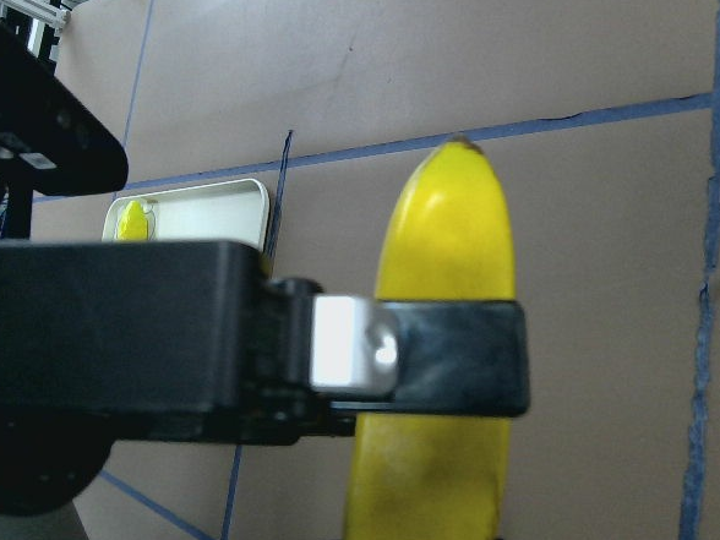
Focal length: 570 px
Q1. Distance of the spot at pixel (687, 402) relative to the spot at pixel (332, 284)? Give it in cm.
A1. 29.9

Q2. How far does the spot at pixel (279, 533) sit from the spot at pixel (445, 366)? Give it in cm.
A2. 48.4

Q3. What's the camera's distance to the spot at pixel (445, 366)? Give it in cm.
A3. 8.9

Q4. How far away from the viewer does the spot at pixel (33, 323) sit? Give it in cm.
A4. 8.0

